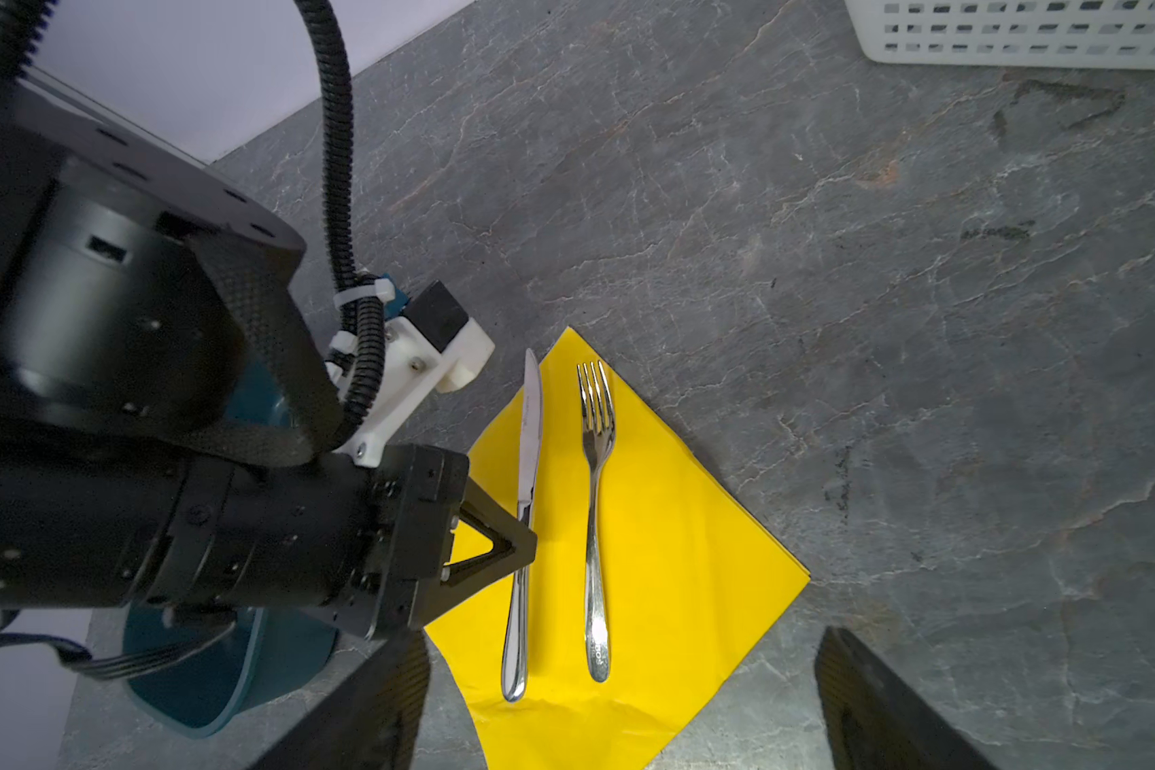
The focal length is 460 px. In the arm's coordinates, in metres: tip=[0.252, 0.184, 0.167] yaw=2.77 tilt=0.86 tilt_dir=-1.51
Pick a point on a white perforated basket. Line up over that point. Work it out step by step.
White perforated basket: at (1056, 35)
Where the gripper would land: (751, 585)
Error right in the image ≈ 0.155 m
Error up in the image ≈ 0.218 m
Image right, in the arm's axes = (cos(yaw), sin(yaw)) = (cos(2.77), sin(2.77)) = (-0.932, 0.363)
Image up, in the arm's axes = (-sin(yaw), cos(yaw)) = (-0.363, -0.932)
Move = error right * image right + error up * image up = 0.155 * (-0.932, 0.363) + 0.218 * (-0.363, -0.932) = (-0.224, -0.147) m
Goal = tip + move = (0.252, 0.184) + (-0.224, -0.147) = (0.028, 0.037) m
Distance to move = sqrt((-0.224)^2 + (-0.147)^2) = 0.268 m
Lined up before moving (within 0.02 m)? 0.268 >= 0.02, so no
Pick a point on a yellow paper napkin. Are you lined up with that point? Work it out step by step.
Yellow paper napkin: at (688, 565)
Where the gripper would land: (751, 585)
Error right in the image ≈ -0.031 m
Error up in the image ≈ 0.008 m
Image right, in the arm's axes = (cos(yaw), sin(yaw)) = (cos(2.77), sin(2.77)) = (-0.932, 0.363)
Image up, in the arm's axes = (-sin(yaw), cos(yaw)) = (-0.363, -0.932)
Move = error right * image right + error up * image up = -0.031 * (-0.932, 0.363) + 0.008 * (-0.363, -0.932) = (0.026, -0.019) m
Goal = tip + move = (0.252, 0.184) + (0.026, -0.019) = (0.278, 0.165) m
Distance to move = sqrt(0.026^2 + (-0.019)^2) = 0.032 m
Lined up (within 0.02 m)? 0.032 >= 0.02, so no
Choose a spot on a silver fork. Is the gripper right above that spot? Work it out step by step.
Silver fork: at (595, 529)
Where the gripper would land: (751, 585)
Error right in the image ≈ -0.085 m
Error up in the image ≈ 0.025 m
Image right, in the arm's axes = (cos(yaw), sin(yaw)) = (cos(2.77), sin(2.77)) = (-0.932, 0.363)
Image up, in the arm's axes = (-sin(yaw), cos(yaw)) = (-0.363, -0.932)
Move = error right * image right + error up * image up = -0.085 * (-0.932, 0.363) + 0.025 * (-0.363, -0.932) = (0.070, -0.054) m
Goal = tip + move = (0.252, 0.184) + (0.070, -0.054) = (0.322, 0.130) m
Distance to move = sqrt(0.070^2 + (-0.054)^2) = 0.088 m
Lined up (within 0.02 m)? 0.088 >= 0.02, so no
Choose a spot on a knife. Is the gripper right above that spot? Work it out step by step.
Knife: at (519, 635)
Where the gripper would land: (751, 585)
Error right in the image ≈ -0.134 m
Error up in the image ≈ -0.030 m
Image right, in the arm's axes = (cos(yaw), sin(yaw)) = (cos(2.77), sin(2.77)) = (-0.932, 0.363)
Image up, in the arm's axes = (-sin(yaw), cos(yaw)) = (-0.363, -0.932)
Move = error right * image right + error up * image up = -0.134 * (-0.932, 0.363) + (-0.030) * (-0.363, -0.932) = (0.136, -0.021) m
Goal = tip + move = (0.252, 0.184) + (0.136, -0.021) = (0.388, 0.163) m
Distance to move = sqrt(0.136^2 + (-0.021)^2) = 0.138 m
Lined up (within 0.02 m)? 0.138 >= 0.02, so no
